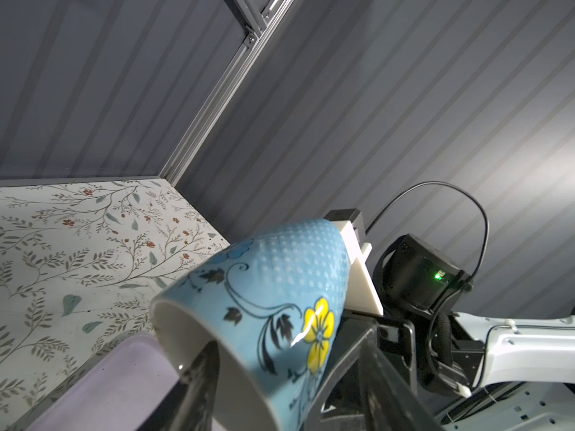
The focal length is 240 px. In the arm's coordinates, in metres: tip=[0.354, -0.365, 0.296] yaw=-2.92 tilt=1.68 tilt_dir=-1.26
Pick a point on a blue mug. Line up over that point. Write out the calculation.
Blue mug: at (263, 298)
Where the gripper would land: (286, 355)
Error right in the picture ≈ -0.019 m
Error up in the picture ≈ 0.007 m
Picture right, in the arm's axes = (cos(yaw), sin(yaw)) = (cos(-2.92), sin(-2.92)) = (-0.976, -0.220)
Picture up, in the arm's axes = (-sin(yaw), cos(yaw)) = (0.220, -0.976)
Move = error right × picture right + error up × picture up = -0.019 × (-0.976, -0.220) + 0.007 × (0.220, -0.976) = (0.020, -0.003) m
New position = tip + move = (0.354, -0.365) + (0.020, -0.003) = (0.374, -0.368) m
Length of the move = √(0.020² + (-0.003)²) = 0.02022 m
Lined up already (within 0.02 m)? 0.02022 ≥ 0.02, so no
